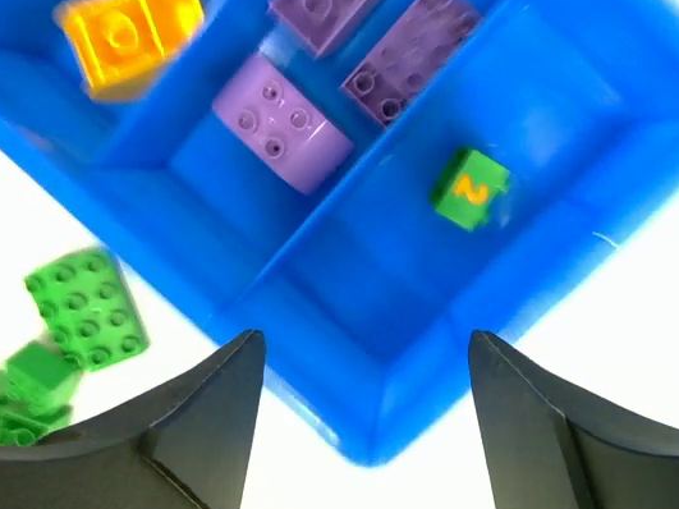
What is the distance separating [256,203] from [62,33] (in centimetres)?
13.1

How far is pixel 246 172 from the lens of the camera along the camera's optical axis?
267mm

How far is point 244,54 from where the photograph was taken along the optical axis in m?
0.246

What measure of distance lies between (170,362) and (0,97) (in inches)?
6.19

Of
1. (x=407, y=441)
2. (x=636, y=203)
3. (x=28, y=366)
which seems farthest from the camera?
(x=28, y=366)

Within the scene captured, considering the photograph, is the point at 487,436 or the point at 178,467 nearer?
the point at 178,467

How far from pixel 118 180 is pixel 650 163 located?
21.7 centimetres

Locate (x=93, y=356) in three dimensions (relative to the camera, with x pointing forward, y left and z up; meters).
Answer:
(0.285, 0.135, -0.056)

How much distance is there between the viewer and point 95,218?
199mm

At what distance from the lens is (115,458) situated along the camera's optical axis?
0.065 m

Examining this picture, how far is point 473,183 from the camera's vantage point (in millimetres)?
225

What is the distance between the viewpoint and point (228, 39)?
0.225m

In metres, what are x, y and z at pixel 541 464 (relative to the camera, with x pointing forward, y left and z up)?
(0.084, -0.035, -0.037)

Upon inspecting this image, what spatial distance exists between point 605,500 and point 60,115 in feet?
0.840

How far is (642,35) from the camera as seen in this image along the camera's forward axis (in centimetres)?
17.0

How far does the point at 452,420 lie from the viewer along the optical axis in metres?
0.276

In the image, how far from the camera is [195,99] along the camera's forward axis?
24.2 centimetres

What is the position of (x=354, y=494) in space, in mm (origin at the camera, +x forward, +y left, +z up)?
(293, -9, -142)

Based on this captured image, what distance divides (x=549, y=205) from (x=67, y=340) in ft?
0.893

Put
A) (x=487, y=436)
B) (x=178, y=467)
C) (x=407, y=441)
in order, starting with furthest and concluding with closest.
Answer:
(x=407, y=441) → (x=487, y=436) → (x=178, y=467)

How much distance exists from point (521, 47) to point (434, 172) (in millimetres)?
70

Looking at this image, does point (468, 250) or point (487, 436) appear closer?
point (487, 436)

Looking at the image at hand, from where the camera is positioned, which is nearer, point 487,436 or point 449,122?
point 487,436
